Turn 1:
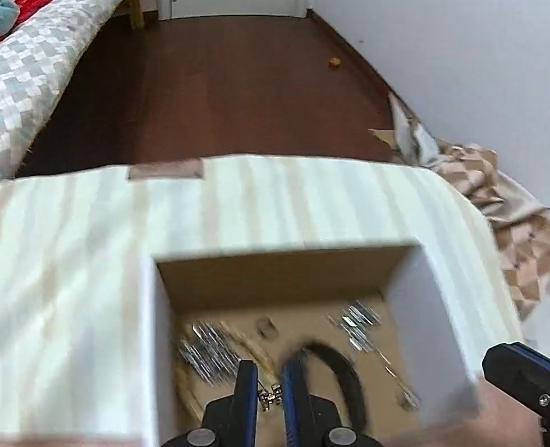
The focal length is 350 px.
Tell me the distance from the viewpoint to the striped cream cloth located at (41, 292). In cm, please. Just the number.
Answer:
22.5
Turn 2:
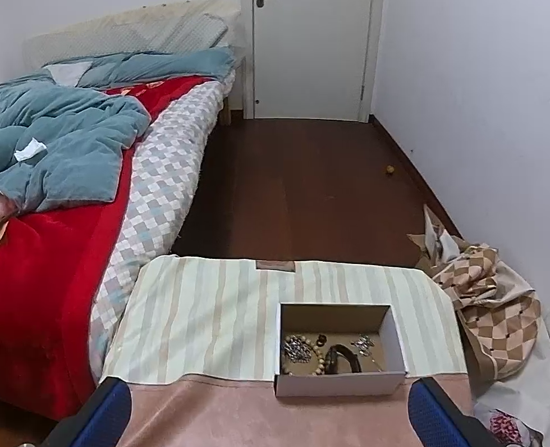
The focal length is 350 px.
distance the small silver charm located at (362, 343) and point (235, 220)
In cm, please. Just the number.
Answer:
106.1
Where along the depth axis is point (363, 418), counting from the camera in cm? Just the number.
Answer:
41.5
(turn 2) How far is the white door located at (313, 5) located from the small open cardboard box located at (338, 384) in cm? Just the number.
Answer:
230.9
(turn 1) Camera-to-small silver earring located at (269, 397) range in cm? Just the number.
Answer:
20.6
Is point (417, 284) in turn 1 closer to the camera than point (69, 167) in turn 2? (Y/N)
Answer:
Y
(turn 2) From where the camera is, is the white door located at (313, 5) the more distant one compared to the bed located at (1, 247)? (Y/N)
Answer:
Y
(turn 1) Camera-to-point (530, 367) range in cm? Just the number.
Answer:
10.5
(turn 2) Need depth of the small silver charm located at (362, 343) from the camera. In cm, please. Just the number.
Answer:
51.5
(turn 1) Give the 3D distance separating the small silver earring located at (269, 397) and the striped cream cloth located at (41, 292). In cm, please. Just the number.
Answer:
19.6
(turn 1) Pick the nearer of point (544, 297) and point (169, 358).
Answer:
point (169, 358)
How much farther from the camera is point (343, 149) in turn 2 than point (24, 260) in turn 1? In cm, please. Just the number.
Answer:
188.4
